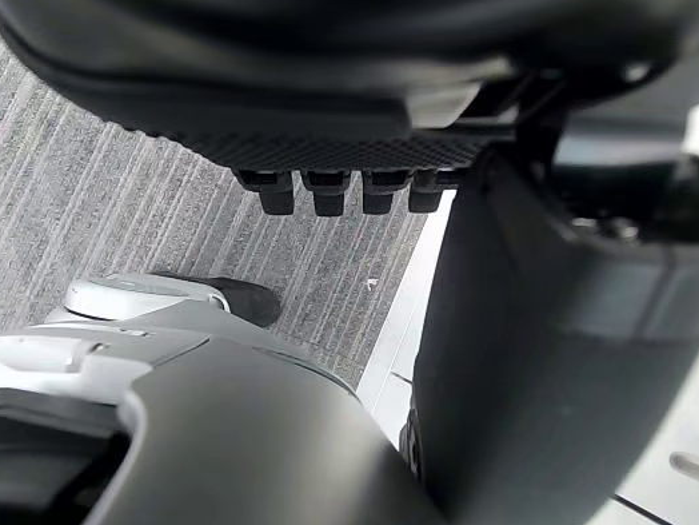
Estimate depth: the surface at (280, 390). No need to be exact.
82mm
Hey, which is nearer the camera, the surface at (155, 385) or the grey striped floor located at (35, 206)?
The surface at (155, 385)
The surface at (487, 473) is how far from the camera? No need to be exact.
59mm
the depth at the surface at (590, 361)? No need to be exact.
46mm
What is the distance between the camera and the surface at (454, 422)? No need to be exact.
63mm
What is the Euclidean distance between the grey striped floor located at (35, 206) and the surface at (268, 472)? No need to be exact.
637mm
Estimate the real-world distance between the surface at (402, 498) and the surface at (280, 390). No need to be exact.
31mm
